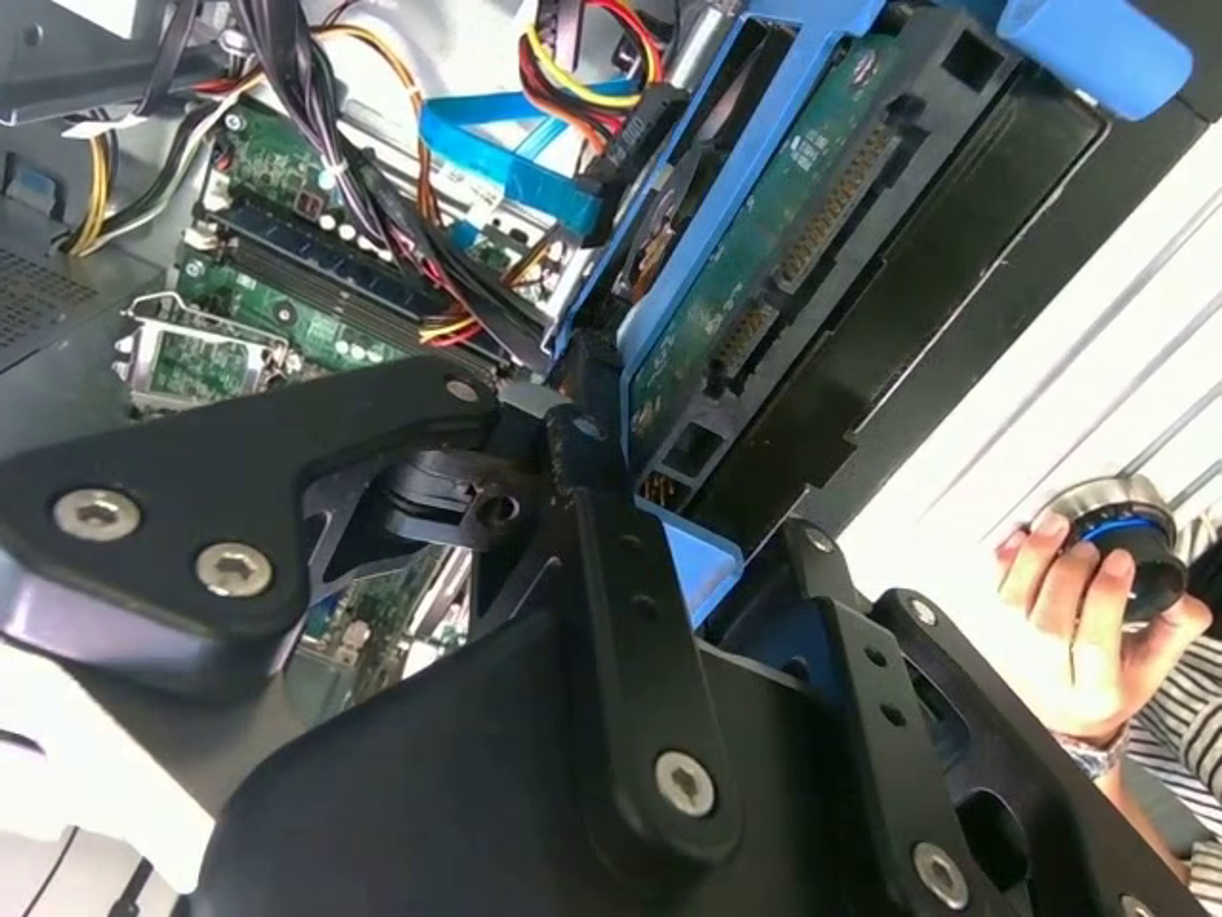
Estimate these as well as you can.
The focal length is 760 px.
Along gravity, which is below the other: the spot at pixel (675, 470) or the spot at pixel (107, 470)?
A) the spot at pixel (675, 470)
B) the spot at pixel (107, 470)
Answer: A
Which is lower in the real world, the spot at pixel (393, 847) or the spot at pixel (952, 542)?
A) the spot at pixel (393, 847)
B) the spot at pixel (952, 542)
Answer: B
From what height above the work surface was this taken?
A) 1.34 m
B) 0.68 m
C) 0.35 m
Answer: C
